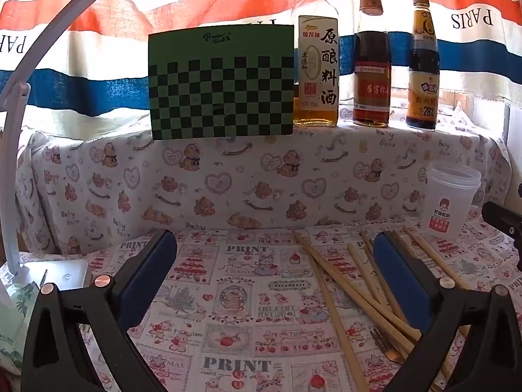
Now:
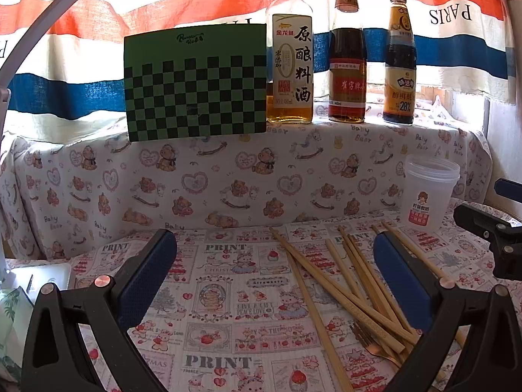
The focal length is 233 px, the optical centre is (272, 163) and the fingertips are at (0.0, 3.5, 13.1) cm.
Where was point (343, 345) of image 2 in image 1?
[362, 350]
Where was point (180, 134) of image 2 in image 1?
[205, 134]
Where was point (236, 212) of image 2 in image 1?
[259, 213]
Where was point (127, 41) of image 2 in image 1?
[152, 39]
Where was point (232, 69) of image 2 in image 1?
[259, 70]
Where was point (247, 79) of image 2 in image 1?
[275, 80]
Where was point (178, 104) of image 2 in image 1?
[204, 103]
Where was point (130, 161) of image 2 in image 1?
[152, 159]
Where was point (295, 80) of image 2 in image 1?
[321, 82]
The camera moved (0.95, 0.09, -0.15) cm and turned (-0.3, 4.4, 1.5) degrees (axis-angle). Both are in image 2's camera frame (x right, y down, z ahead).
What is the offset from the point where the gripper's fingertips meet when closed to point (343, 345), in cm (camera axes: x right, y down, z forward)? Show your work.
Same point in image 1: (362, 350)
Lens distortion: too large to triangulate
Depth by eye ≈ 14.6 cm
Right of the camera ≈ 5.9 cm
Down from the camera ≈ 15.3 cm
Offset = (right, down, depth) − fingertips = (5.9, 15.3, 14.6) − (0.0, 3.5, 13.1) = (5.9, 11.8, 1.5) cm
If I closed now, would that point be between the fingertips? no
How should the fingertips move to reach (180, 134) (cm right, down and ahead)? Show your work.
Same point in image 1: (205, 134)
Lens distortion: small
Corrected for the turn = (205, 134) rotated by (0.3, -4.4, -1.5) degrees = (184, 134)
Disparity in x = 184 − 180 = 4 px, too small to triangulate
Depth by eye ≈ 26.1 cm
Right of the camera ≈ -10.9 cm
Down from the camera ≈ -3.5 cm
Offset = (right, down, depth) − fingertips = (-10.9, -3.5, 26.1) − (0.0, 3.5, 13.1) = (-10.9, -7.0, 13.0) cm
If I closed now, would that point be between the fingertips? no
